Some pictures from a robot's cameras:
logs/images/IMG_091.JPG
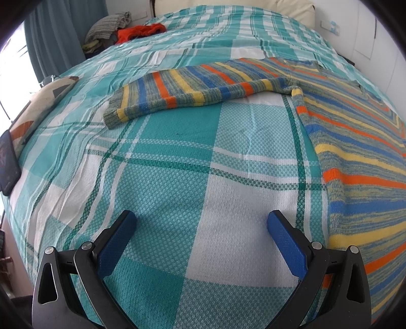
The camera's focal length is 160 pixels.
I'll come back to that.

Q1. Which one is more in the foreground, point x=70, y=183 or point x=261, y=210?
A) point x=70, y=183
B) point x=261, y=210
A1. B)

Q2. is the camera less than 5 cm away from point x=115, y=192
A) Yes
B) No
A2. B)

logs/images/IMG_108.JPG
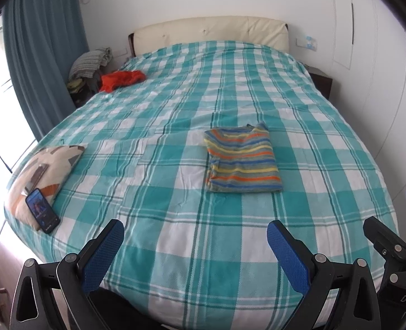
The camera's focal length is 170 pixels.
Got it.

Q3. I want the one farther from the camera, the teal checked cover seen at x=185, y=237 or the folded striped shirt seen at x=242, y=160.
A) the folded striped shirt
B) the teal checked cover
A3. A)

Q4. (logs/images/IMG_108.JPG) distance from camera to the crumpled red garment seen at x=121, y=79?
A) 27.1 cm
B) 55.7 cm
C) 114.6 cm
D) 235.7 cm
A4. C)

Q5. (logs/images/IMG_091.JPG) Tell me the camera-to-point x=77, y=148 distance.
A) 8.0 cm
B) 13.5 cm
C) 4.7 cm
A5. B)

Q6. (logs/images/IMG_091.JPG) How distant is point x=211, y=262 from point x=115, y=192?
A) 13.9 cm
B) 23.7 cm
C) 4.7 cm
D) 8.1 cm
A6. D)

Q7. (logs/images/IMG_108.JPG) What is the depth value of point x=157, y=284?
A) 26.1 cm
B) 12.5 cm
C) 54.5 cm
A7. A)

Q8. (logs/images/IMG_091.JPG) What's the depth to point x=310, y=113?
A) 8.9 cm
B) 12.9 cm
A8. B)

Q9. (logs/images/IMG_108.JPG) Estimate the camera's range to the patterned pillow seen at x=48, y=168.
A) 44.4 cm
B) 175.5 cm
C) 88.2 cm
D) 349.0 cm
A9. A)

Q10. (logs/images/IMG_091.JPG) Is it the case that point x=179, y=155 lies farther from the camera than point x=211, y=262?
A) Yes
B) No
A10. A)

